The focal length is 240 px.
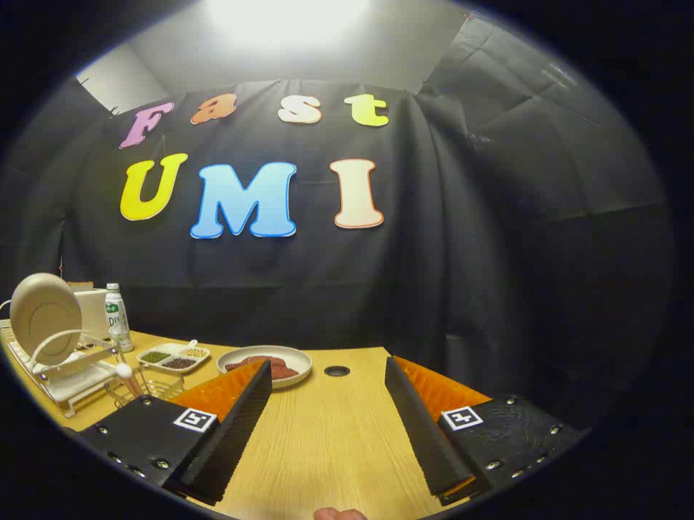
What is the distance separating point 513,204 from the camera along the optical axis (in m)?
0.537

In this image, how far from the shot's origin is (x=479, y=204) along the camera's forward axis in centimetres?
64.8

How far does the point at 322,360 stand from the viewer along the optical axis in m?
0.511

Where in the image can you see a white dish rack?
(69, 368)

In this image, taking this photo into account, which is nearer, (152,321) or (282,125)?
(152,321)

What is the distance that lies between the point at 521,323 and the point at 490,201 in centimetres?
41.7

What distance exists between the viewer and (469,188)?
26.54 inches

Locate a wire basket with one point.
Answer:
(149, 386)

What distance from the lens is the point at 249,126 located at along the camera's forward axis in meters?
0.730

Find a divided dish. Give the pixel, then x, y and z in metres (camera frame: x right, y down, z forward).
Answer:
(174,357), at (-0.378, 0.245, 0.376)

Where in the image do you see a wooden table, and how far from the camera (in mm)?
(326, 426), 239 mm

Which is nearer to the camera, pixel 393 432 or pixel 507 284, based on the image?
pixel 393 432

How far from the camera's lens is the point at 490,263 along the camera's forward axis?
1.977ft

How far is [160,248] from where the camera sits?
613mm

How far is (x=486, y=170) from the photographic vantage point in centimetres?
60.2

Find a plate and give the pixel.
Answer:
(45,316)

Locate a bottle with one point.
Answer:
(118, 317)

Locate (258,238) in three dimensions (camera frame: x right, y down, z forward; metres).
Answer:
(-0.273, -0.078, 0.696)

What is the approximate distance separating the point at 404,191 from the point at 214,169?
68.1 cm

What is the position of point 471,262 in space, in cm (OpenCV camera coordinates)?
(37.4, 0.5, 64.3)

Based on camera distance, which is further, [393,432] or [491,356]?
[491,356]

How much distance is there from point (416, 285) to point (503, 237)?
0.331 meters

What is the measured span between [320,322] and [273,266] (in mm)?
245
